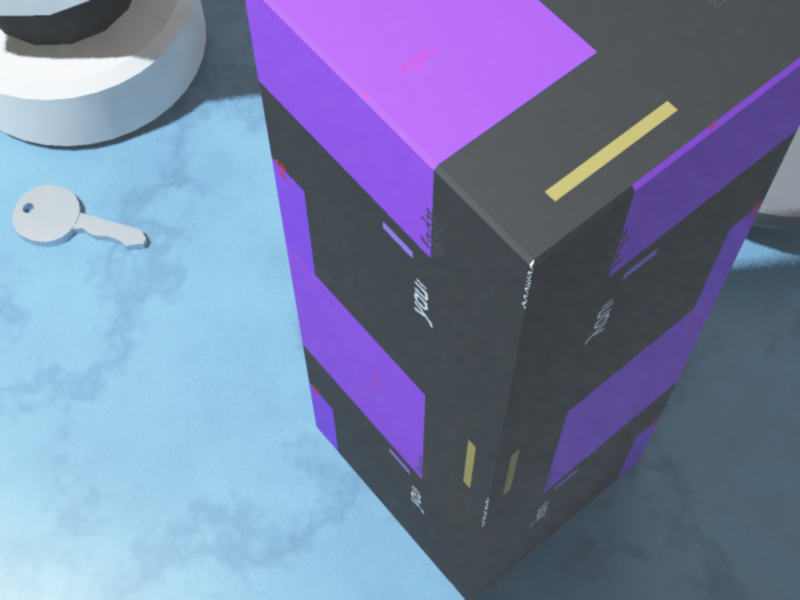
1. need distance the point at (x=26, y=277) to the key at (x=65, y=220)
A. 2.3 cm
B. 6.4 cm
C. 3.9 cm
A
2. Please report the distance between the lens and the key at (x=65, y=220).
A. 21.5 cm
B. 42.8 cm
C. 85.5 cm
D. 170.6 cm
B
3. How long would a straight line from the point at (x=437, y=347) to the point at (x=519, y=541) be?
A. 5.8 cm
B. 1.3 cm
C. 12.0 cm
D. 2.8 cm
C
